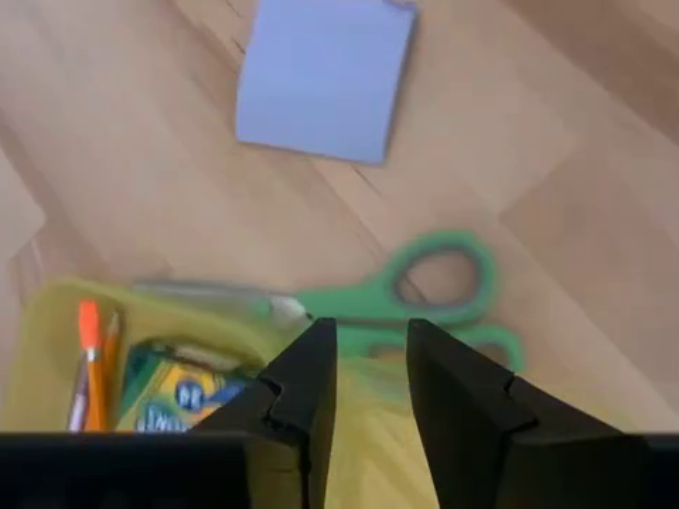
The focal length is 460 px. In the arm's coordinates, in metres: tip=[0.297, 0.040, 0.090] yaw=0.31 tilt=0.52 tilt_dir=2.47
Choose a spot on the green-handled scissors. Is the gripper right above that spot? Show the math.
Green-handled scissors: pixel (415, 296)
Spot straight below the gripper: (426, 314)
Offset right in the picture ≈ -0.005 m
Offset up in the picture ≈ 0.008 m
Picture right, in the arm's axes = (cos(yaw), sin(yaw)) = (cos(0.31), sin(0.31)) = (0.952, 0.305)
Picture up, in the arm's axes = (-sin(yaw), cos(yaw)) = (-0.305, 0.952)
Move = offset right × picture right + offset up × picture up = -0.005 × (0.952, 0.305) + 0.008 × (-0.305, 0.952) = (-0.007, 0.006) m
Target = tip + move = (0.297, 0.040) + (-0.007, 0.006) = (0.290, 0.046) m
Distance to move = √((-0.007)² + 0.006²) = 0.009 m
Lined up (within 0.02 m)? 0.009 < 0.02, so yes
